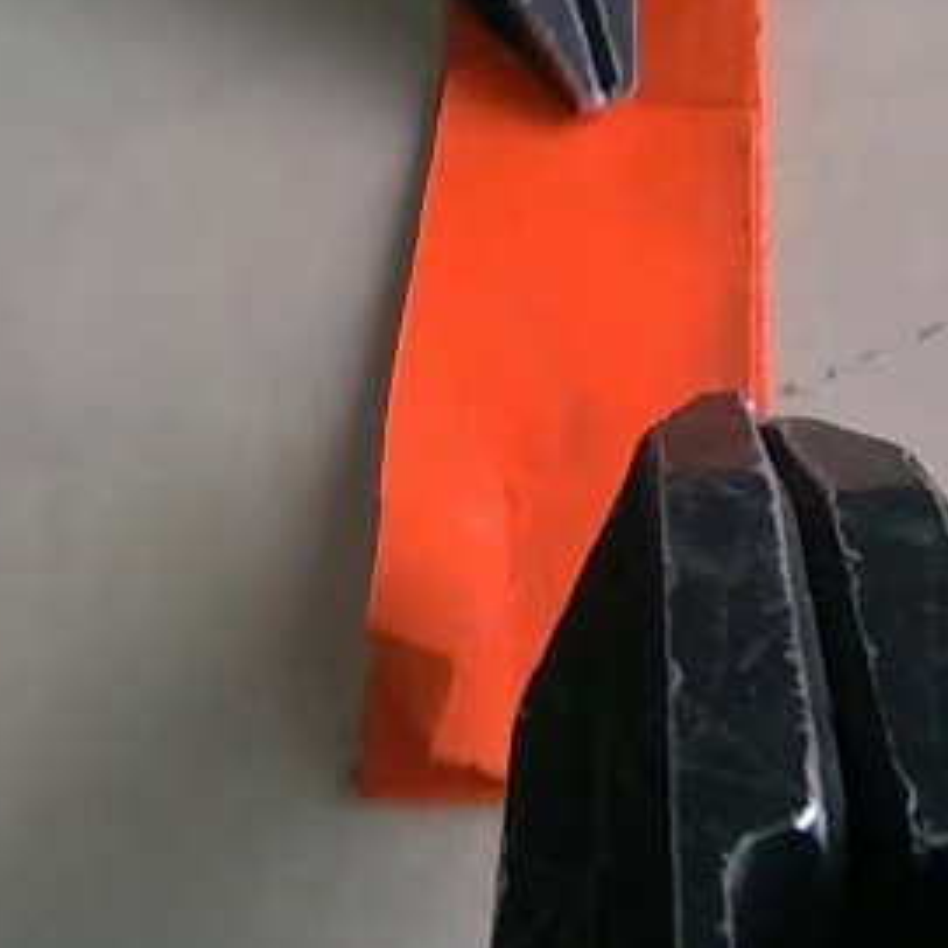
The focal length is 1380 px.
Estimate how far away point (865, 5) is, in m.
0.17
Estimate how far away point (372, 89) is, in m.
0.16
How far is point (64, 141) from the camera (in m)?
0.15
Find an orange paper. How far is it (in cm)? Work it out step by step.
Location: (589, 257)
Opposite edges: (414, 279), (764, 329)
Size in the image = √((764 − 414)² + (329 − 279)²) = 354 px
Real size ≈ 3.8 cm
Distance from the camera = focal length × real size ÷ size in the image = 1380 × 3.8 ÷ 354 = 14.8 cm
